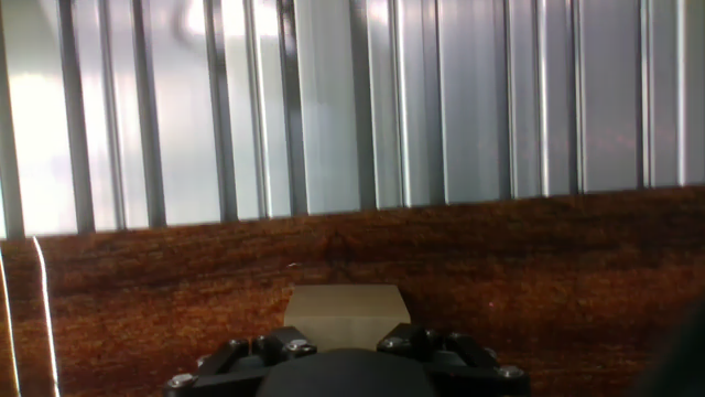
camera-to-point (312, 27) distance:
279 millimeters
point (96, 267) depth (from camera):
282 millimeters
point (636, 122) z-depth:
287 millimeters
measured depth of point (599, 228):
289 millimeters
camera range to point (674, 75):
286 millimeters
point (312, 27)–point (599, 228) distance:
201 millimeters
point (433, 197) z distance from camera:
288 millimeters
